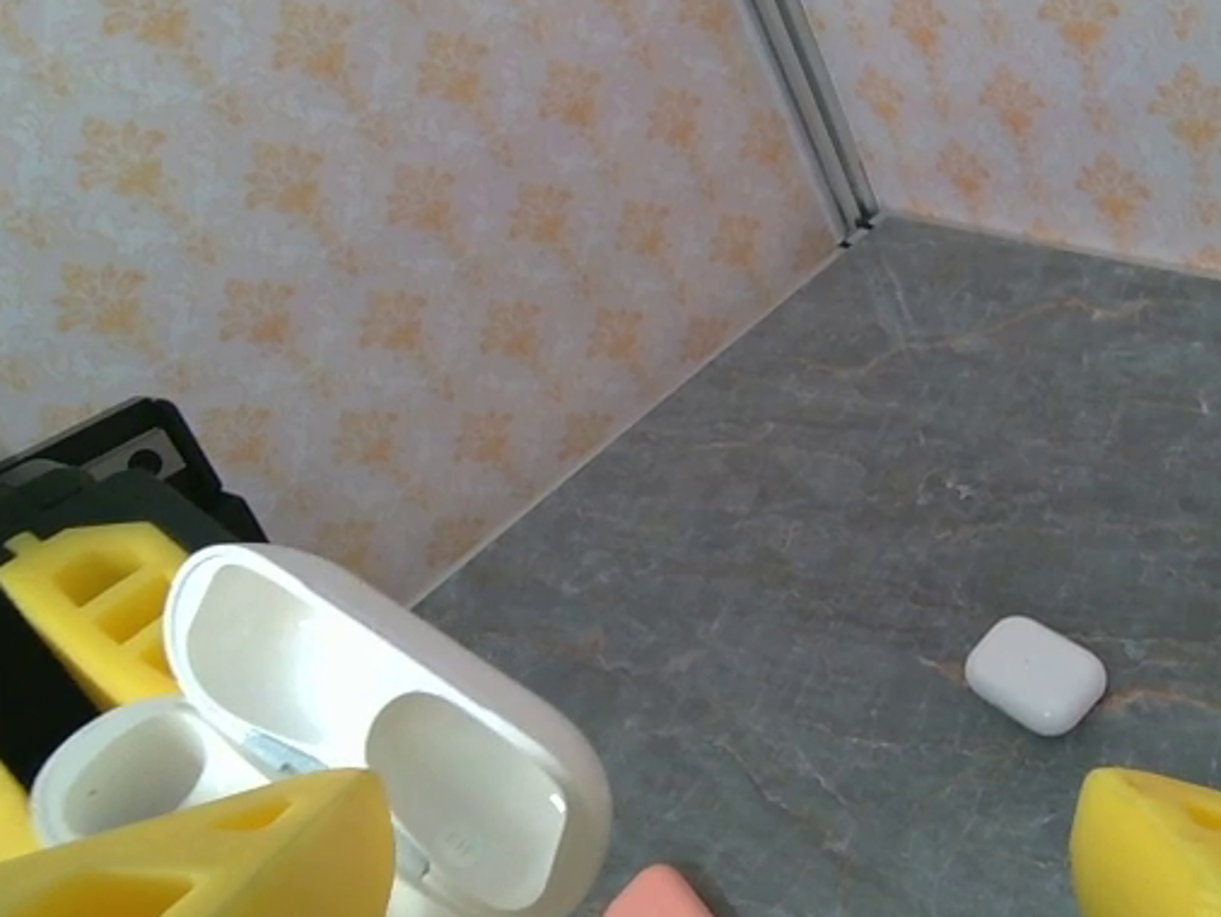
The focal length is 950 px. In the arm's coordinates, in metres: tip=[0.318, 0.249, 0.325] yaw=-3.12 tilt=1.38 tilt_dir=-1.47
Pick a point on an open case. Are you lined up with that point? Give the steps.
Open case: at (382, 744)
Spot straight below the gripper: below the picture
Offset right in the picture ~ -0.037 m
Offset up in the picture ~ 0.011 m
Picture right, in the arm's axes = (cos(yaw), sin(yaw)) = (cos(-3.12), sin(-3.12)) = (-1.000, -0.022)
Picture up, in the arm's axes = (-sin(yaw), cos(yaw)) = (0.022, -1.000)
Move = offset right * picture right + offset up * picture up = -0.037 * (-1.000, -0.022) + 0.011 * (0.022, -1.000) = (0.037, -0.010) m
Goal = tip + move = (0.318, 0.249) + (0.037, -0.010) = (0.355, 0.239) m
Length of the move = sqrt(0.037**2 + (-0.010)**2) = 0.038 m
Lined up (within 0.02 m)? 0.038 >= 0.02, so no
